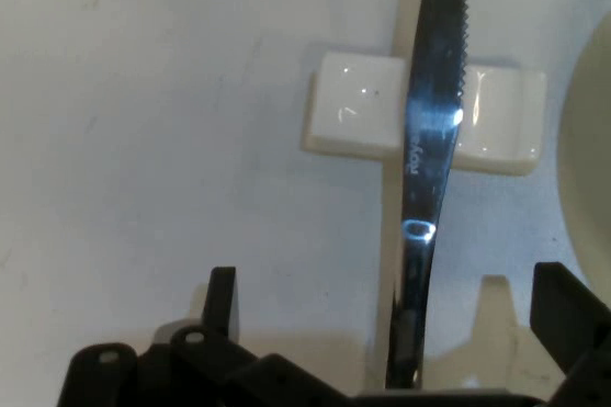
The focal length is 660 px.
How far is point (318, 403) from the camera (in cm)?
9.9
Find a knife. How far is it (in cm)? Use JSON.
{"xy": [433, 105], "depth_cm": 21.6}
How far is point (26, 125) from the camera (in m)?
0.253
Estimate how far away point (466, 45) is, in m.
0.235
